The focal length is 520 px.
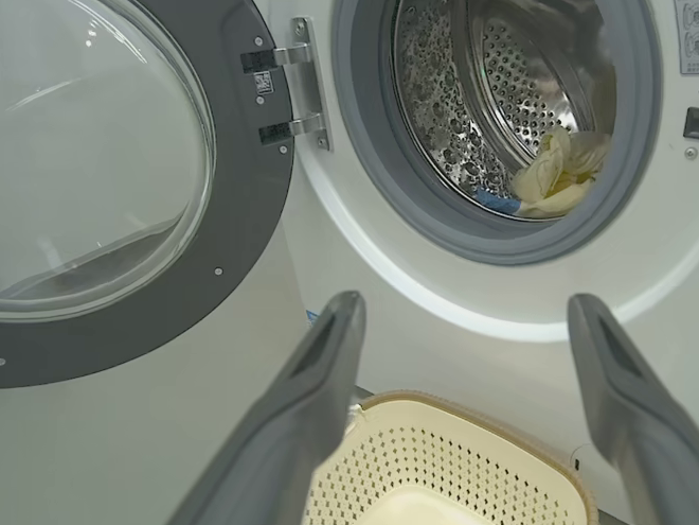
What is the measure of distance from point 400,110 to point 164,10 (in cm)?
23.1

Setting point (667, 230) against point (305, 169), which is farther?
point (305, 169)

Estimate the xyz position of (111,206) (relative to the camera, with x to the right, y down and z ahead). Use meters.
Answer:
(-0.190, -0.046, 0.462)

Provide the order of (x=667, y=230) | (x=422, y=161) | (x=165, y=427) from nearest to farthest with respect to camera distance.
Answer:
(x=667, y=230) → (x=422, y=161) → (x=165, y=427)

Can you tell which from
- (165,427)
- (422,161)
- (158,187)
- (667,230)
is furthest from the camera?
(165,427)

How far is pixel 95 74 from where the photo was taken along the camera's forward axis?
413 mm

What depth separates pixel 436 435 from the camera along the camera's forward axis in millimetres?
556

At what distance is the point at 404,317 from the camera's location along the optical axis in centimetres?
58.0

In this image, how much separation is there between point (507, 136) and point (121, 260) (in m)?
0.472

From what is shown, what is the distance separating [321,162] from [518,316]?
26.5cm

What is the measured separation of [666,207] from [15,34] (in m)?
0.461

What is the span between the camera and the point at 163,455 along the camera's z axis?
728 mm

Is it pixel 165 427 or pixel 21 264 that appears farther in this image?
pixel 165 427

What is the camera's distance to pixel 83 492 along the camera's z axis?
27.55 inches

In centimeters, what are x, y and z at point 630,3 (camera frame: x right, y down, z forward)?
(17.4, -16.3, 29.9)

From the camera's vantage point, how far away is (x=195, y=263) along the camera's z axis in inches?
20.81

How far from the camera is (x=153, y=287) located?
1.693ft

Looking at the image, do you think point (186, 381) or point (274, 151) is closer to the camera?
point (274, 151)

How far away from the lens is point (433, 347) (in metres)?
0.572

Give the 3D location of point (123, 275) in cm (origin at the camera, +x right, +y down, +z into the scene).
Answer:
(-19.3, 1.1, 49.3)

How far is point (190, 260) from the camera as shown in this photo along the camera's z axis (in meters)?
0.525

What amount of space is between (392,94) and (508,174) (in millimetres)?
206

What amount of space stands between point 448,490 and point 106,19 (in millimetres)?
539
